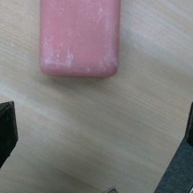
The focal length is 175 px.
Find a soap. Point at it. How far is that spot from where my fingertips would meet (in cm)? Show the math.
Where the fingertips would meet: at (99, 109), depth ~ 11.2 cm
Soap: at (79, 37), depth ~ 11.1 cm
Ahead = object depth - fingertip depth = 11.1 - 11.2 = -0.1 cm
Right of the fingertips ~ -1.3 cm
Down from the fingertips ~ -4.6 cm
Total distance = sqrt(ahead**2 + right**2 + down**2) = sqrt((-0.1)**2 + (-1.3)**2 + (-4.6)**2) = 4.8 cm
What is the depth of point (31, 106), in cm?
14.4
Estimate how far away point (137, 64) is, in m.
0.14
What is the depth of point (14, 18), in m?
0.14
